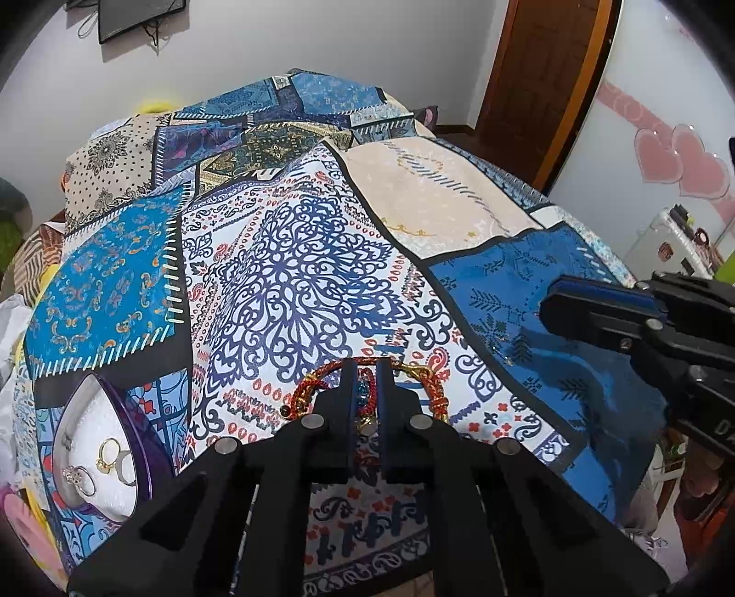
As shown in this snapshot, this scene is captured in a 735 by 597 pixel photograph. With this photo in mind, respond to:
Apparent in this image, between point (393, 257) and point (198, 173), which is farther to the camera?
point (198, 173)

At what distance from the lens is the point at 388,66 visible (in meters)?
1.233

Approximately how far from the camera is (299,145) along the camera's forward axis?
1.207 feet

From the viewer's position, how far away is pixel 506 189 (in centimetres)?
27.9

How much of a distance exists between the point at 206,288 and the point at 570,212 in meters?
1.293

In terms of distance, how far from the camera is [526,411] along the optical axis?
0.348ft

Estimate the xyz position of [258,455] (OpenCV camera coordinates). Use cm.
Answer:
(-3.1, 4.5, 6.6)

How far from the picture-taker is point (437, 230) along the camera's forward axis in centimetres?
20.2

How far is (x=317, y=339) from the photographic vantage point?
0.133 m

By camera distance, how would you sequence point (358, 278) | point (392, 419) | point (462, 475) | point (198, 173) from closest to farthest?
point (462, 475) → point (392, 419) → point (358, 278) → point (198, 173)

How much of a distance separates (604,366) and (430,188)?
215 millimetres

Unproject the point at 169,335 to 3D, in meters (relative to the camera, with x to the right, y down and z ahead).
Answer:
(-0.145, 0.029, 0.167)

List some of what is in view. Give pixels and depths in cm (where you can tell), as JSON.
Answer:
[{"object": "round purple-rimmed jewelry box", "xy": [99, 446]}, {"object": "wooden door", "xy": [542, 69]}, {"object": "patterned bedspread", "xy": [294, 276], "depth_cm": 14.9}]

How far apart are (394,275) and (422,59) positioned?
6.023ft

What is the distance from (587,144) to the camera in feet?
2.413

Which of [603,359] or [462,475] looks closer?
[462,475]

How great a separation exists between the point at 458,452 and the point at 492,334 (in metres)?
0.091

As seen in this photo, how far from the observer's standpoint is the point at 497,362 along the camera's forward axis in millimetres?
131
